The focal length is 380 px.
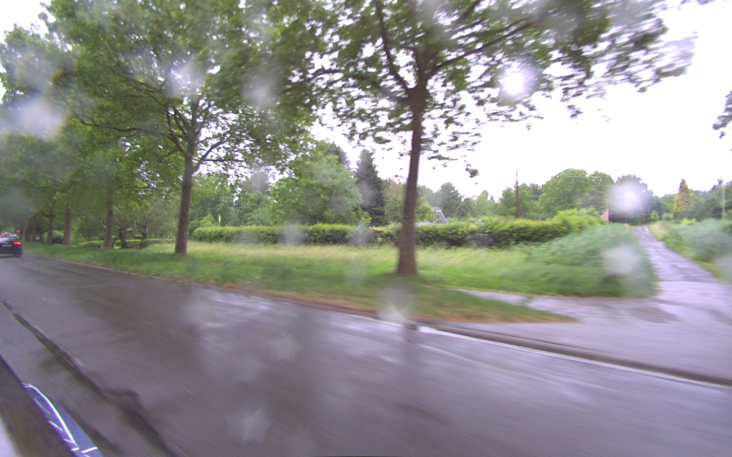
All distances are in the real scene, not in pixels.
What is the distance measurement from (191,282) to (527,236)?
66.0 feet

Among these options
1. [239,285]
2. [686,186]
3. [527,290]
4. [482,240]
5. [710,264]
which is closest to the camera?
[239,285]

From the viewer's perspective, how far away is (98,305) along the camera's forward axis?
844cm

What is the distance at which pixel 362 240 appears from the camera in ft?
103

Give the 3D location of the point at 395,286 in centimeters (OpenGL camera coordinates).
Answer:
(83, -138, -903)

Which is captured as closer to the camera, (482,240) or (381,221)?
(482,240)

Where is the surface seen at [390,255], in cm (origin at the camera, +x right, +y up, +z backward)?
(197, -184, -2513)

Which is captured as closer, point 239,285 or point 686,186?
point 239,285

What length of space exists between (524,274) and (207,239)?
4118 cm

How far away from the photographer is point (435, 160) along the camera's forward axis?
39.7 ft

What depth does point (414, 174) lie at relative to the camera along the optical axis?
34.5ft

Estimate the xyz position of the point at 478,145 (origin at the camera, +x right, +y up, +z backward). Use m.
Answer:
(4.15, 2.80, -13.33)

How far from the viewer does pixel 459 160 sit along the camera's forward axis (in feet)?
47.0

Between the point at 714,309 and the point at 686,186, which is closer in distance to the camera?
the point at 714,309

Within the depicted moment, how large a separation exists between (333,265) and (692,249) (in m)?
22.9

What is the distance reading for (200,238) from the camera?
162 ft

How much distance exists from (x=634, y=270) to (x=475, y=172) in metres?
6.97

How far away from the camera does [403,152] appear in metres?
12.9

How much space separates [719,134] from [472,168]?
57.1 ft

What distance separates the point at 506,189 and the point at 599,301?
1509 inches

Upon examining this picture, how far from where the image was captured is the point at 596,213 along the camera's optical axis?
136ft

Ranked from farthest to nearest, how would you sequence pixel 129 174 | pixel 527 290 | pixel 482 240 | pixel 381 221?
1. pixel 381 221
2. pixel 482 240
3. pixel 129 174
4. pixel 527 290

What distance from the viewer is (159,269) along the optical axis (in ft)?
47.5
